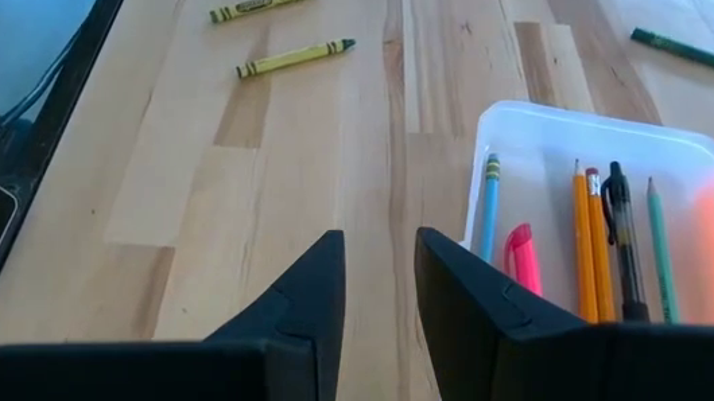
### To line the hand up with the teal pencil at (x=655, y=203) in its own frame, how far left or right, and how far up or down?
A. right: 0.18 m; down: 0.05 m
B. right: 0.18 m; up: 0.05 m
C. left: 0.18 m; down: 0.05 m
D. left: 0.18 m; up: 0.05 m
A. right: 0.18 m; down: 0.05 m

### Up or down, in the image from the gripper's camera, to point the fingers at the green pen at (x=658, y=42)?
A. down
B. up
B. up

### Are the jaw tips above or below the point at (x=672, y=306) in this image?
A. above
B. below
A. above

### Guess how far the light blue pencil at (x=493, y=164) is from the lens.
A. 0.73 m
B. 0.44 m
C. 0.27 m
C. 0.27 m

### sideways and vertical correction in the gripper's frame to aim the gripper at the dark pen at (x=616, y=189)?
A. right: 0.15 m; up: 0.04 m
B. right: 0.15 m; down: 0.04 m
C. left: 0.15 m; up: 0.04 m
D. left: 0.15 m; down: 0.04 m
B. right: 0.15 m; down: 0.04 m

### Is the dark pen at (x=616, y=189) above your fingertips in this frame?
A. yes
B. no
A. yes

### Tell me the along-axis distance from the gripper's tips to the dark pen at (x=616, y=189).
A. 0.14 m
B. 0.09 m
A. 0.14 m

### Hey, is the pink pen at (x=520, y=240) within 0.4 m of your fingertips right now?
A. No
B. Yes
B. Yes

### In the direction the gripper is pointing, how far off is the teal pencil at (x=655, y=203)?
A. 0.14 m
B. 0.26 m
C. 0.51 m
A. 0.14 m

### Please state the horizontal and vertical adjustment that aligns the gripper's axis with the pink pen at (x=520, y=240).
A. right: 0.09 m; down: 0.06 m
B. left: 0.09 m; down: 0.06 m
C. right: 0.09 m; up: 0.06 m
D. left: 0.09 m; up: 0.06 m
A. right: 0.09 m; down: 0.06 m

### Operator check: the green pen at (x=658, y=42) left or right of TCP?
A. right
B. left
A. right

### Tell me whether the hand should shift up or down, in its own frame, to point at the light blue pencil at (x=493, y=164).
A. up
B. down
B. down

